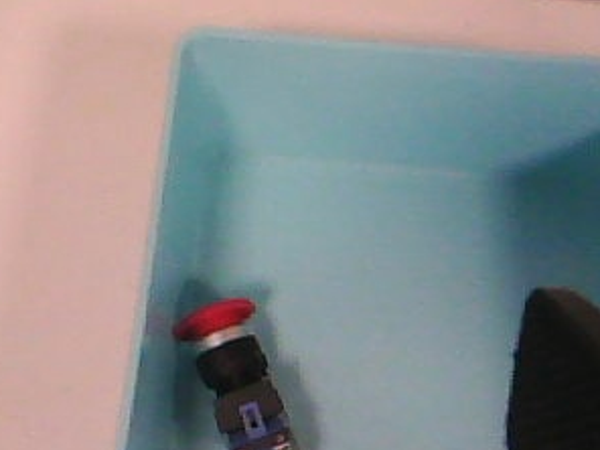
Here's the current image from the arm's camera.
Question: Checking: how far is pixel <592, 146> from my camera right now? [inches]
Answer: The depth is 19.0 in.

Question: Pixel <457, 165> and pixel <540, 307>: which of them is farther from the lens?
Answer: Farther: pixel <457, 165>

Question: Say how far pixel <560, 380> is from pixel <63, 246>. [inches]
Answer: About 16.4 in, straight-line.

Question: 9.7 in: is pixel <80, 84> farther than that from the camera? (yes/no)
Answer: Yes

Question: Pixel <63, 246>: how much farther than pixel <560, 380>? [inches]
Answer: Roughly 15.4 in.

